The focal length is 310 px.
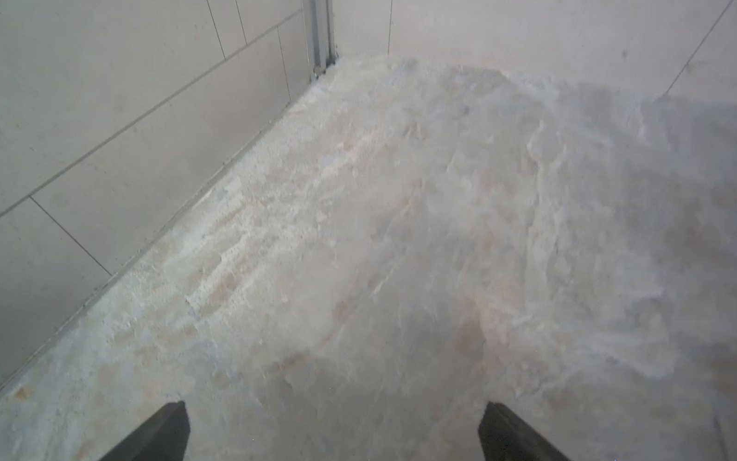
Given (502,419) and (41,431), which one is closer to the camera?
(502,419)

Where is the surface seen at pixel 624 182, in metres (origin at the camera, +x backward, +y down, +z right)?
(-0.261, -0.034, 0.194)

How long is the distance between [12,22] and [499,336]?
307mm

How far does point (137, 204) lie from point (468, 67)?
0.389 metres

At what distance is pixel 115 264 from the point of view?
230 mm

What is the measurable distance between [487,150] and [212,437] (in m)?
0.278

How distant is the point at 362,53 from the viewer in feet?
1.423

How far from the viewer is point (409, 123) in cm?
31.5

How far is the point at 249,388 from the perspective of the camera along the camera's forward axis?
158 millimetres

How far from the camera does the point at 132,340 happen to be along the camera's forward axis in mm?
173

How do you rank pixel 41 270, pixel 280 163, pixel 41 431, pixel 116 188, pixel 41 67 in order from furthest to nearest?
pixel 280 163
pixel 116 188
pixel 41 270
pixel 41 67
pixel 41 431

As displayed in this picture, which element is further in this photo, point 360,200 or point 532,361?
point 360,200

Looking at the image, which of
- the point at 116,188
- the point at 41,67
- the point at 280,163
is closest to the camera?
the point at 41,67

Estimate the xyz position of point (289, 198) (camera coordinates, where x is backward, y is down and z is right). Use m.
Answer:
(-0.251, -0.024, -0.066)

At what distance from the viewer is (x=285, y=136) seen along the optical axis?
0.310m

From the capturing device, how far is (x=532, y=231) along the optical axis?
0.228 metres

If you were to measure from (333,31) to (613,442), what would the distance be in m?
0.440

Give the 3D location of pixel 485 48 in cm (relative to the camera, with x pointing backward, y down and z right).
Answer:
(-38.8, -20.2, 13.6)

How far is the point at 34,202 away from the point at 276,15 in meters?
0.260

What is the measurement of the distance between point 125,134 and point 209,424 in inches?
7.83

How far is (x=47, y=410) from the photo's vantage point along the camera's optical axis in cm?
14.7

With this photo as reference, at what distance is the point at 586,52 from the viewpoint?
1.230 ft
